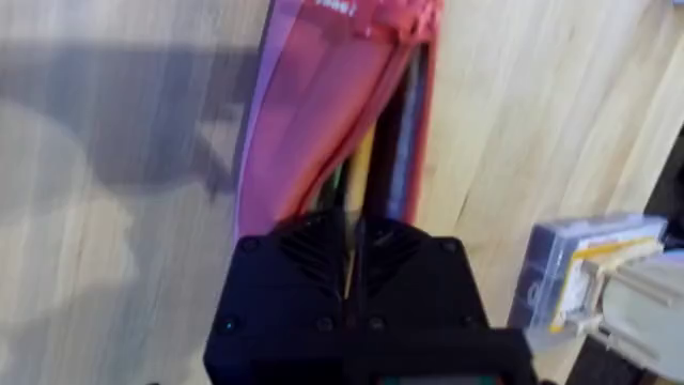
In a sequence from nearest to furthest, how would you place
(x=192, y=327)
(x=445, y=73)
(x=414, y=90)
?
(x=414, y=90) < (x=192, y=327) < (x=445, y=73)

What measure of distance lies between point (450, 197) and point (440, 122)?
0.068m

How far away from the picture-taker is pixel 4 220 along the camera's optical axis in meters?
0.196

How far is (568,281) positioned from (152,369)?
0.377 m

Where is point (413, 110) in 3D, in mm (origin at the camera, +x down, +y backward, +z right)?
(-37, -188, 32)

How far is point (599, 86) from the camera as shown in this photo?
382 millimetres

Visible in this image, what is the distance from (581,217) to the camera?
1.442 feet

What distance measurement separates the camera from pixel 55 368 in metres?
0.228

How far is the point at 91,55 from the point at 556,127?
37.1cm

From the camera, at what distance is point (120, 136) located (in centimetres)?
20.8

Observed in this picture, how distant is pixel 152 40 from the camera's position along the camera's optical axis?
0.663 feet

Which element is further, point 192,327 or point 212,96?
point 192,327

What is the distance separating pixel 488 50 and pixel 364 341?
273 millimetres

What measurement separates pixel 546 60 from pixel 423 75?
20.9 centimetres

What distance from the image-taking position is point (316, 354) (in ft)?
0.317

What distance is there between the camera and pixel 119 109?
0.672 feet

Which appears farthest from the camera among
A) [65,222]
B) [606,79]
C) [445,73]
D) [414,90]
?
[606,79]

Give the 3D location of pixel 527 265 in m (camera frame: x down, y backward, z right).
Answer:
(0.082, -0.408, 0.189)

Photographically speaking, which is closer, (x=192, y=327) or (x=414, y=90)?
(x=414, y=90)

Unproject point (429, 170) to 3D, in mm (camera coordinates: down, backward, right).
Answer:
(-13, -314, 66)

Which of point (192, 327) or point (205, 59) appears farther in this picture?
point (192, 327)

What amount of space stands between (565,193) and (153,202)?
388 millimetres

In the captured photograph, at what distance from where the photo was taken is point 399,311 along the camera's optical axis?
0.115 meters
